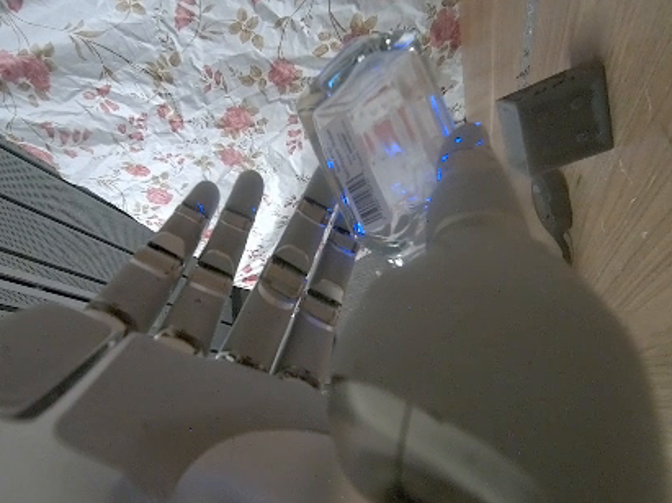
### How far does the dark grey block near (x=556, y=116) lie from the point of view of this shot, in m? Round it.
0.30 m

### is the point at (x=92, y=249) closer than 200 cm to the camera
Yep

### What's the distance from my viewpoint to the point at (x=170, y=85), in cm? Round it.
62 cm

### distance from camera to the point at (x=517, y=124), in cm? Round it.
31 cm

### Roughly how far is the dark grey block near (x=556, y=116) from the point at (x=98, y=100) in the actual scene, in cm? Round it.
68 cm

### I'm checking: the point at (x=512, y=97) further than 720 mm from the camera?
Nope

